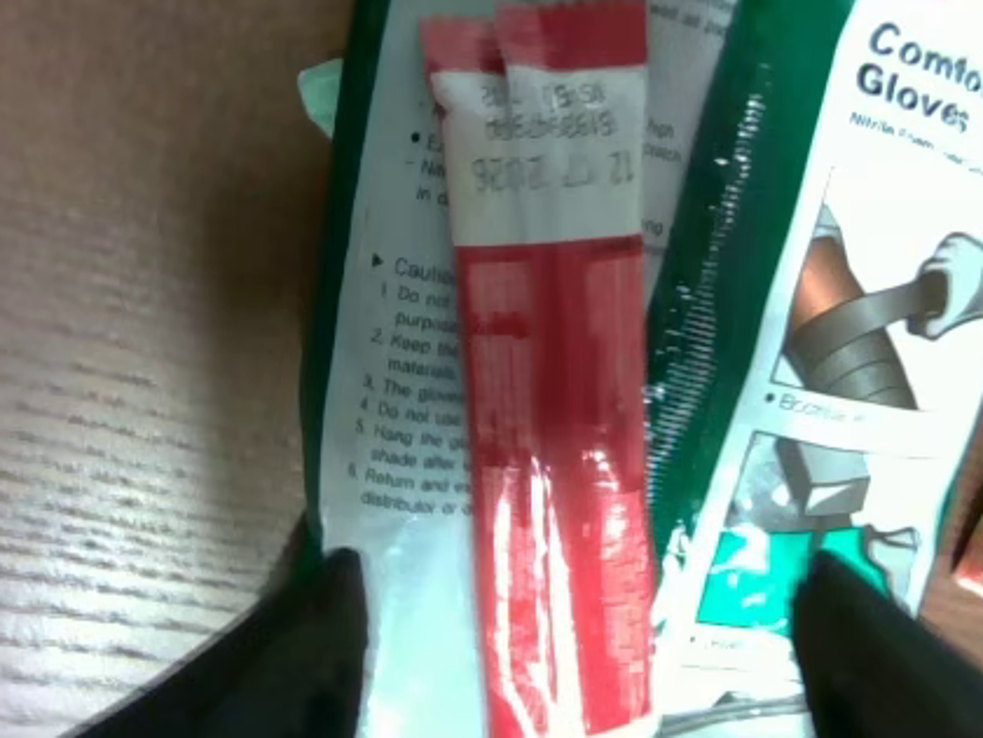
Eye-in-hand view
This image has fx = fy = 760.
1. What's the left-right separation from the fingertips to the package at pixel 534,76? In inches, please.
0.2 in to the left
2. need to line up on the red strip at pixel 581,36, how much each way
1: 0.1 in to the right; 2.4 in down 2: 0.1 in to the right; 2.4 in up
2
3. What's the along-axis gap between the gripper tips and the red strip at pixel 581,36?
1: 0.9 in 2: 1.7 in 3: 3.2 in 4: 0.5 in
2
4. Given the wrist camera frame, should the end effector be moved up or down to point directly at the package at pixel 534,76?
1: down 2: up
2
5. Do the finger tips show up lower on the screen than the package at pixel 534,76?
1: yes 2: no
1
